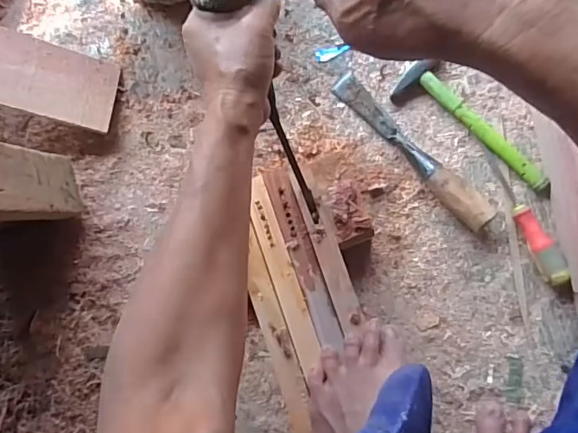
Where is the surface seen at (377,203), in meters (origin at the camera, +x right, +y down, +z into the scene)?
(0.121, -0.017, 0.678)

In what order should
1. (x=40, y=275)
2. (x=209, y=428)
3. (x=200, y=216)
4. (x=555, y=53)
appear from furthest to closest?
(x=40, y=275)
(x=200, y=216)
(x=209, y=428)
(x=555, y=53)

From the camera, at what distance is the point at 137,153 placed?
709 millimetres

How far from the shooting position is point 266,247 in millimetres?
555

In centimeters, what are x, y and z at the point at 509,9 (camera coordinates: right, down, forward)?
(8.4, -7.9, 18.8)

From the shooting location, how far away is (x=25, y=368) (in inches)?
25.66

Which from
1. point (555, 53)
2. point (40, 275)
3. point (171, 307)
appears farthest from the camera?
point (40, 275)

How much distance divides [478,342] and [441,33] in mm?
539

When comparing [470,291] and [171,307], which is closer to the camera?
[171,307]

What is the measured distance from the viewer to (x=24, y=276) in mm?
679

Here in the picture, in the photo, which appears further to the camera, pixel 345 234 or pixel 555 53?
pixel 345 234

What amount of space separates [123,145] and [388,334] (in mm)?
451

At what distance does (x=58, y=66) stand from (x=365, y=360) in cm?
55.5

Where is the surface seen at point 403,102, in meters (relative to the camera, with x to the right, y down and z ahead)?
(0.160, -0.160, 0.688)

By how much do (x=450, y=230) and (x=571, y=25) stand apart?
1.643 ft

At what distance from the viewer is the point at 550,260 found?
626 mm

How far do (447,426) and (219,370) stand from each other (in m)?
0.444

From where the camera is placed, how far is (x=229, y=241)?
354 mm

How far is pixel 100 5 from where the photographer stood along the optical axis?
0.739 meters

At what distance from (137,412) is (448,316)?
1.574 ft

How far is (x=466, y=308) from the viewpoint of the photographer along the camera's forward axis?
0.656 metres

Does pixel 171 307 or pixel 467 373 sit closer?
pixel 171 307

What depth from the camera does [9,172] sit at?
0.510 meters
